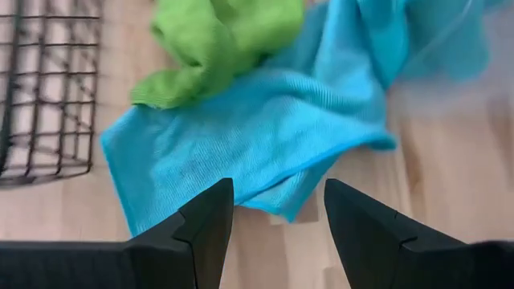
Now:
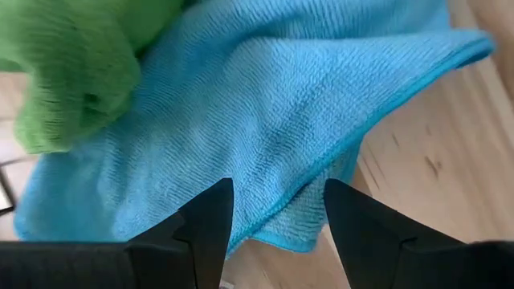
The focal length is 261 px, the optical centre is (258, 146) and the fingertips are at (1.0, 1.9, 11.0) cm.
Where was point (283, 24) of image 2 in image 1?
[304, 94]
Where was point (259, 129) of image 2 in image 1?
[271, 141]
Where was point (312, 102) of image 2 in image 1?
[304, 135]
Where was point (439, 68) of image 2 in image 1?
[362, 140]
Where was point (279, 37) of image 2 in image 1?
[300, 99]
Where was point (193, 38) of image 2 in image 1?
[257, 81]
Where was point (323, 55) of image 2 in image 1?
[317, 115]
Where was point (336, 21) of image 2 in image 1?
[329, 102]
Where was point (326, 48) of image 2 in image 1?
[320, 112]
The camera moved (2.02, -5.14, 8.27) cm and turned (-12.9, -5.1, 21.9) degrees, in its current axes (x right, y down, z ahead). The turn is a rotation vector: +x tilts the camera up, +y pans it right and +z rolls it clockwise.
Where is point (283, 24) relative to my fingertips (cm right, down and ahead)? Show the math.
In image 1: (304, 94)
Lens distortion: small, but the parallax is too slight for a reliable depth
Estimated depth ≈ 12.5 cm
Right of the camera = (x − centre x) × depth ÷ focal length = (283 − 258) × 12.5 ÷ 261 = 1.2 cm
Down from the camera = (y − centre y) × depth ÷ focal length = (24 − 146) × 12.5 ÷ 261 = -5.8 cm
Offset = (right, down, depth) − fingertips = (1.2, -5.8, 12.5) − (1.0, 1.9, 11.0) = (0.2, -7.7, 1.5) cm
Would closing now pinch that exact spot? no
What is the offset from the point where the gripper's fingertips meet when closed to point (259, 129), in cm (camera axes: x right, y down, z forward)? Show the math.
In image 1: (271, 141)
Lens distortion: small
Without the rotation = (271, 141) rotated by (12.9, 5.1, -21.9) degrees = (280, 73)
Disparity in y = 73 − 129 = -56 px
Pixels from centre = 73 − 146 = -73 px
Depth = (focal length × move down − pixels from centre × move ahead) ÷ disparity = (261 × (-5.14) − (-73) × 8.27) ÷ (-56) = (-1341.54 − (-603.71)) ÷ (-56) = -737.83 ÷ (-56) = 13.2 cm
Right of the camera = (x − centre x) × depth ÷ focal length = (259 − 258) × 13.2 ÷ 261 = 0.1 cm
Down from the camera = (y − centre y) × depth ÷ focal length = (129 − 146) × 13.2 ÷ 261 = -0.9 cm
Offset = (right, down, depth) − fingertips = (0.1, -0.9, 13.2) − (1.0, 1.9, 11.0) = (-0.9, -2.8, 2.2) cm
Would closing now pinch that exact spot? no
